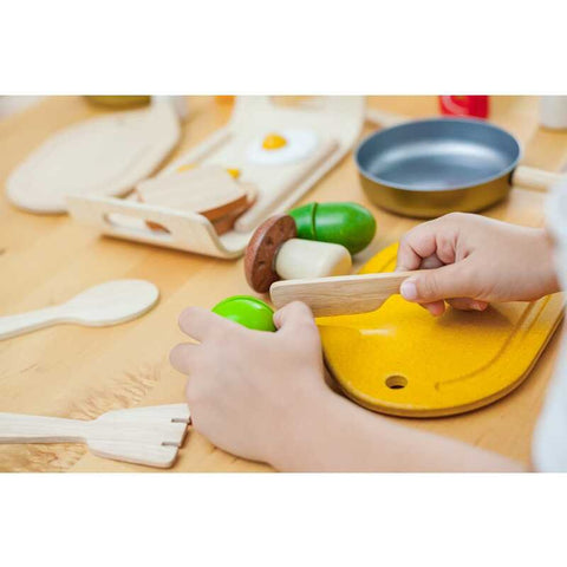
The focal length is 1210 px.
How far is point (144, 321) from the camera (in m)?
0.86
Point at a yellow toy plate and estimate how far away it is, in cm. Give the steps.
Pixel: (435, 351)
Edges: (326, 358), (548, 339)
Apparent span = sqrt((548 - 326)^2 + (358 - 339)^2) = 223 px
Physical span ≈ 14.2 cm
Depth = focal length * physical span / apparent span = 1210 * 14.2 / 223 = 77.0 cm
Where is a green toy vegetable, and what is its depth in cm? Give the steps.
Pixel: (336, 223)
Edges: (289, 214), (375, 230)
Apparent span = sqrt((375 - 289)^2 + (230 - 214)^2) = 87 px
Physical span ≈ 6.2 cm
Depth = focal length * physical span / apparent span = 1210 * 6.2 / 87 = 86.2 cm
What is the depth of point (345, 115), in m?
1.08
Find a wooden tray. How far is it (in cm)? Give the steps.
Pixel: (230, 154)
Edges: (105, 234), (363, 111)
Apparent span = sqrt((363 - 105)^2 + (234 - 111)^2) = 286 px
Physical span ≈ 23.7 cm
Depth = focal length * physical span / apparent span = 1210 * 23.7 / 286 = 100.3 cm
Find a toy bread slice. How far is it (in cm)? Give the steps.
Pixel: (195, 191)
Edges: (137, 189), (246, 195)
Apparent span = sqrt((246 - 137)^2 + (195 - 189)^2) = 109 px
Physical span ≈ 8.4 cm
Depth = focal length * physical span / apparent span = 1210 * 8.4 / 109 = 93.2 cm
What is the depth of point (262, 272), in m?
0.84
